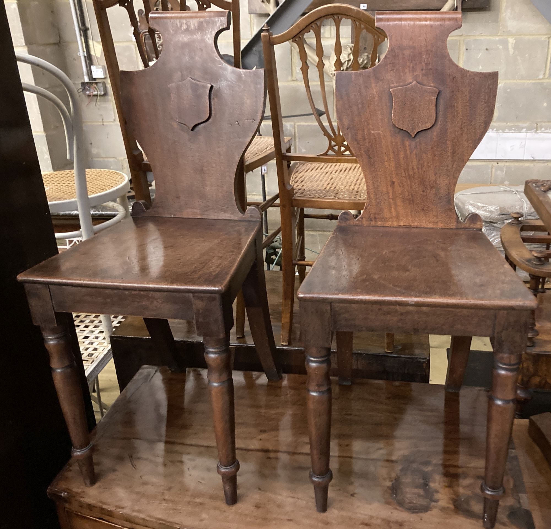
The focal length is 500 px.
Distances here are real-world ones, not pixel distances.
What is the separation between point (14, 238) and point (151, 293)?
39 centimetres

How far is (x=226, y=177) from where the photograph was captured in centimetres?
131

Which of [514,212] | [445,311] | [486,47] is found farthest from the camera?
[486,47]

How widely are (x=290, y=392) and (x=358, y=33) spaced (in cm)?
106

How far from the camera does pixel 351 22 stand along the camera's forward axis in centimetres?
274

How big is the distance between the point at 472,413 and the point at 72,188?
5.02 feet

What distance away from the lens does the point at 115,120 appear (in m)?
3.26

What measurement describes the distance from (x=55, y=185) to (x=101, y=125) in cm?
158

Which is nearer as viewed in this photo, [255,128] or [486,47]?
[255,128]

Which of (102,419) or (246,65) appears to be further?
(246,65)

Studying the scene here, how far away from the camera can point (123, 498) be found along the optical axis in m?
1.13

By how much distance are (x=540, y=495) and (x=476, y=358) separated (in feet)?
3.16

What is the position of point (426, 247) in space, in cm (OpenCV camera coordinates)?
(34, -4, 112)

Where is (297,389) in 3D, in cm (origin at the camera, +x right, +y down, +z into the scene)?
(7, 37, 148)

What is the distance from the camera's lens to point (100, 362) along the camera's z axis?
168cm

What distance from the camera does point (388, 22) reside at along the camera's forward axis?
1.18 m

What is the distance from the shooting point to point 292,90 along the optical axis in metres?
2.94

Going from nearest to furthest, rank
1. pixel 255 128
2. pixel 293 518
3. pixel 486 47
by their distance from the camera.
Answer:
pixel 293 518, pixel 255 128, pixel 486 47

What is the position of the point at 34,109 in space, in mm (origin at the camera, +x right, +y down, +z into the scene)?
(-1436, -926, 2955)

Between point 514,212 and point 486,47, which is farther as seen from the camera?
point 486,47

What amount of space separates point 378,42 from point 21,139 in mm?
1016

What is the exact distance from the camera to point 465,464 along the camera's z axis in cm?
119

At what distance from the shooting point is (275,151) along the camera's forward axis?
5.15 ft
